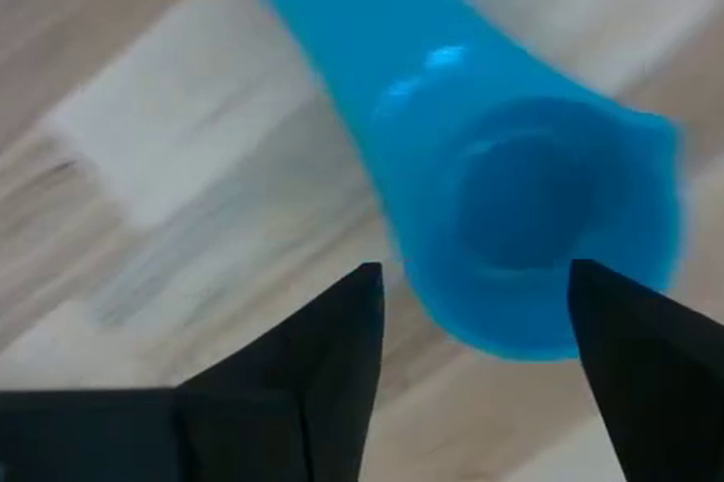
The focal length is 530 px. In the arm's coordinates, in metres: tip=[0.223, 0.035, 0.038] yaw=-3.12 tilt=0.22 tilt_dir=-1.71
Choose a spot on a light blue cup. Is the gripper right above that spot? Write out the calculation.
Light blue cup: at (526, 171)
Going straight down, the gripper lands at: (462, 252)
Error right in the picture ≈ 0.016 m
Error up in the picture ≈ 0.021 m
Picture right, in the arm's axes = (cos(yaw), sin(yaw)) = (cos(-3.12), sin(-3.12)) = (-1.000, -0.022)
Picture up, in the arm's axes = (-sin(yaw), cos(yaw)) = (0.022, -1.000)
Move = error right * picture right + error up * picture up = 0.016 * (-1.000, -0.022) + 0.021 * (0.022, -1.000) = (-0.016, -0.021) m
New position = tip + move = (0.223, 0.035) + (-0.016, -0.021) = (0.207, 0.014) m
Distance to move = sqrt((-0.016)^2 + (-0.021)^2) = 0.026 m
Lined up (within 0.02 m)? 0.026 >= 0.02, so no
